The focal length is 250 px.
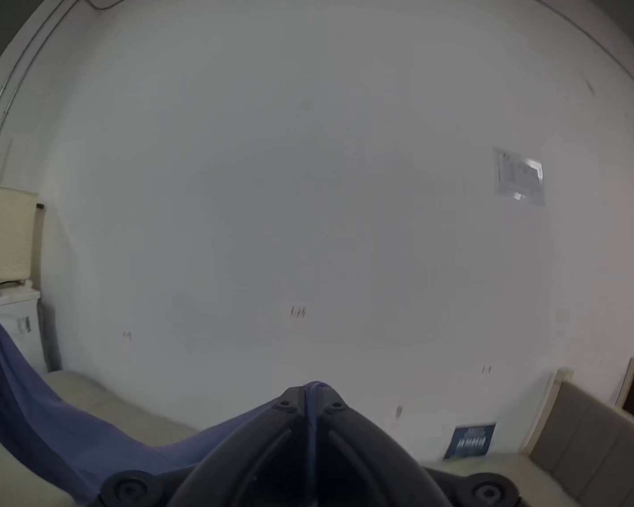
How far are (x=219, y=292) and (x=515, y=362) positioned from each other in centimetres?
97.8

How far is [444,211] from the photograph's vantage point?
0.659m

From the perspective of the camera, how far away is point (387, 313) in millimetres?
658

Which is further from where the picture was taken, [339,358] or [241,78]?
[241,78]

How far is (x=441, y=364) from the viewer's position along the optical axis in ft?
2.085

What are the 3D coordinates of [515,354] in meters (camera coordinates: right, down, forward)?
(0.653, 0.309, 0.612)

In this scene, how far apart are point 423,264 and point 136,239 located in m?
0.933

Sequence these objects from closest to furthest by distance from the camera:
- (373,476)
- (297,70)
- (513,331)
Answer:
(373,476) → (513,331) → (297,70)

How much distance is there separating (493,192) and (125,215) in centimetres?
124.8

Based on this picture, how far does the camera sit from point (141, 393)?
71.0 centimetres

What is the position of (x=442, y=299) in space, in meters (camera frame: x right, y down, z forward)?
(0.354, 0.124, 0.647)

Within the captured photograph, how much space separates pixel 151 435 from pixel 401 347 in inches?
33.00

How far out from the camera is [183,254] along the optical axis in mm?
719

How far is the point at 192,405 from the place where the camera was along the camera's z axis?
688 mm

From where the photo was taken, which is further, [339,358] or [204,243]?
[204,243]

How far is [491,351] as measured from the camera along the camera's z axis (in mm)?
622

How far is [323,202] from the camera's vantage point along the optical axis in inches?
27.07

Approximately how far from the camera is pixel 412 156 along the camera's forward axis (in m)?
0.674

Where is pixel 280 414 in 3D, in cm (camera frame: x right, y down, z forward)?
(-1.3, 5.9, 7.9)

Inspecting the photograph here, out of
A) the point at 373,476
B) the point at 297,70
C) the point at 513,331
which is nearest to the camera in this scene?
the point at 373,476

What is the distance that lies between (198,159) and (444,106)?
81.2 centimetres

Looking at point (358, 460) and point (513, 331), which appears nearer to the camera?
point (358, 460)

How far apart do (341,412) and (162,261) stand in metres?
0.825
